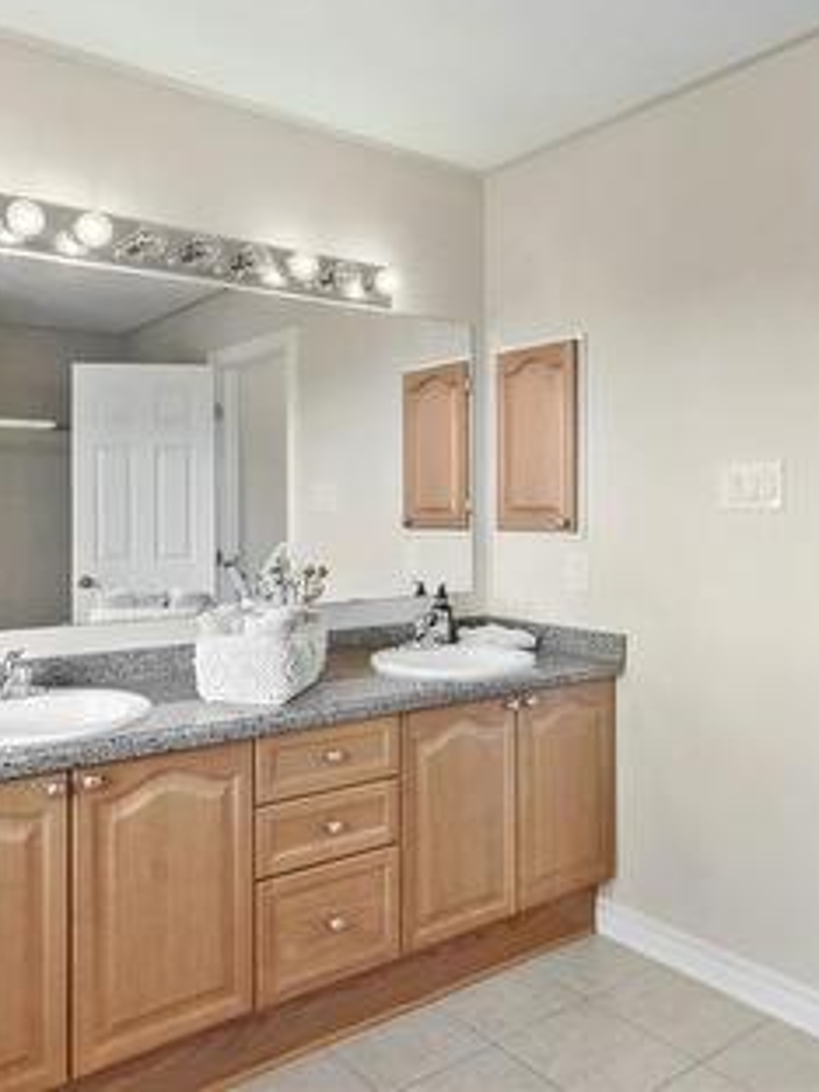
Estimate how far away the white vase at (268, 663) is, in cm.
209.4
